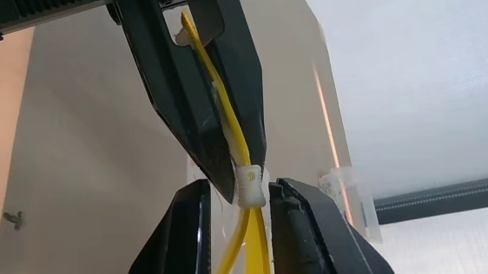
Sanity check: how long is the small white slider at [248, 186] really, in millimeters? 12 millimeters.
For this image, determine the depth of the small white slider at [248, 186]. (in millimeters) 97 millimeters.
